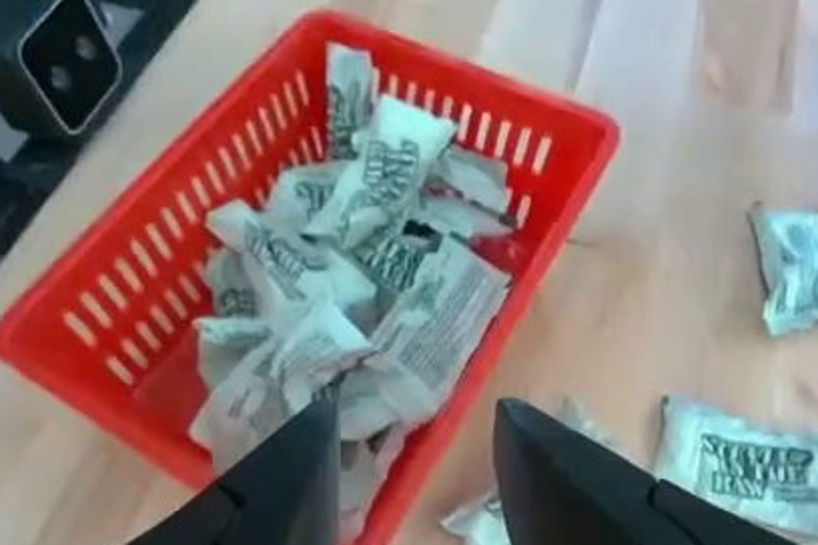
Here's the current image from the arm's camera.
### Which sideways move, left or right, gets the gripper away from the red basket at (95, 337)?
right

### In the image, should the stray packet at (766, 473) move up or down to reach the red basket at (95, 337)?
up

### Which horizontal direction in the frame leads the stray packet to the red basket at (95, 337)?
left

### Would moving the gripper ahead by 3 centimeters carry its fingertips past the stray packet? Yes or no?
no

